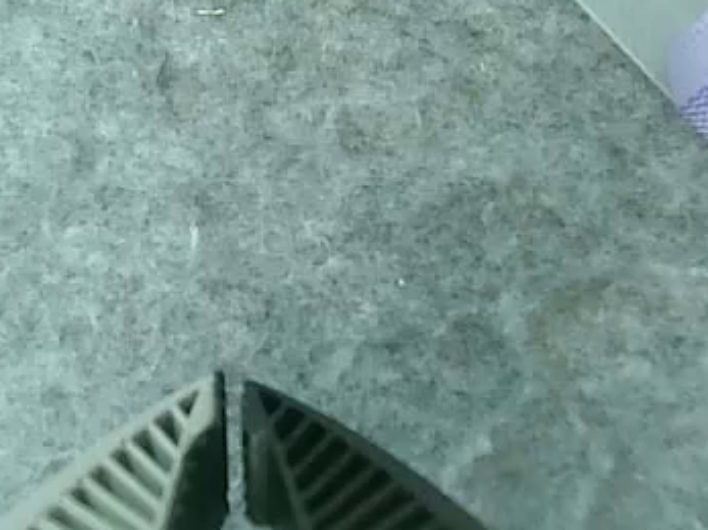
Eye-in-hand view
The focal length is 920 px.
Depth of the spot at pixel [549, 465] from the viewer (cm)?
approx. 15.7 centimeters
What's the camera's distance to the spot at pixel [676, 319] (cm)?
approx. 16.8 centimeters
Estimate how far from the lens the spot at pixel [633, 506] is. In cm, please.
approx. 15.7 centimeters
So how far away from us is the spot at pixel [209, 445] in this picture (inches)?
approx. 4.7 inches
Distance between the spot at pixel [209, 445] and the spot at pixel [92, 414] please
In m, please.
approx. 0.041 meters
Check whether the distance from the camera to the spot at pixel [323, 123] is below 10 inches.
yes
